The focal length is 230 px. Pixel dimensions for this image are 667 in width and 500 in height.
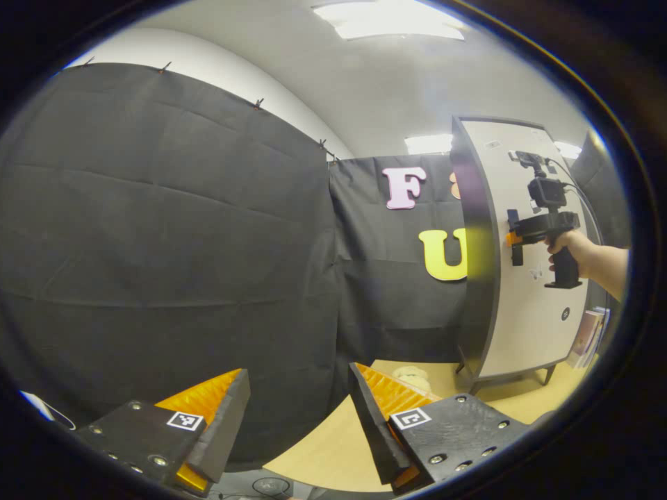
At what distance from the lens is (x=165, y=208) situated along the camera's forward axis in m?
0.511

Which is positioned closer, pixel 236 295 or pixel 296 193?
pixel 236 295

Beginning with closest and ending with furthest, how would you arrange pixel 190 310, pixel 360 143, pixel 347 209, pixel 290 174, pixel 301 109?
pixel 190 310 → pixel 290 174 → pixel 347 209 → pixel 301 109 → pixel 360 143

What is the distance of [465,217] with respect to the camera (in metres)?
0.742

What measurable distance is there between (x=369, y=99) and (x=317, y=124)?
76.2 cm

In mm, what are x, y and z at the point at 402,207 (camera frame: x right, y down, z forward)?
(449, -299, 1355)

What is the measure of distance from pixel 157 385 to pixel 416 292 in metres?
1.268

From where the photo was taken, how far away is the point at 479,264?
23.42 inches

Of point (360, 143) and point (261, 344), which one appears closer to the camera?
point (261, 344)

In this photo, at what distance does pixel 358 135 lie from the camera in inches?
112.89

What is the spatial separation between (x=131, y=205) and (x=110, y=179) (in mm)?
115

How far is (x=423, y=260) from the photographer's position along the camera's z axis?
48.24 inches

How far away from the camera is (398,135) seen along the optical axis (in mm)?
2768

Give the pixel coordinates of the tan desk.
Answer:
(326, 444)

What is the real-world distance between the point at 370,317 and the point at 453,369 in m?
0.589

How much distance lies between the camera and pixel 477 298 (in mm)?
590

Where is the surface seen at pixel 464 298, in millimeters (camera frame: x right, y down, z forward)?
(746, 293, 1067)

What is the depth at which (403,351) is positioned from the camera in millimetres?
1085
